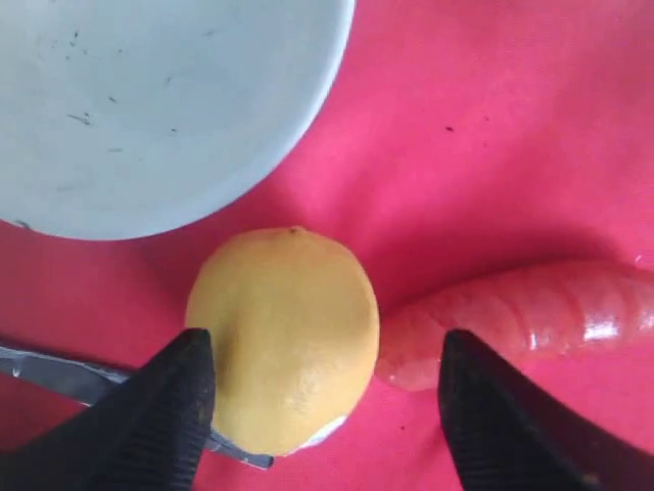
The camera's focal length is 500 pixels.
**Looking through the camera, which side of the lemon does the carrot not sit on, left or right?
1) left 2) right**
1

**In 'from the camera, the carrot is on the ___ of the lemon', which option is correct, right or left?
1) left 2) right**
2

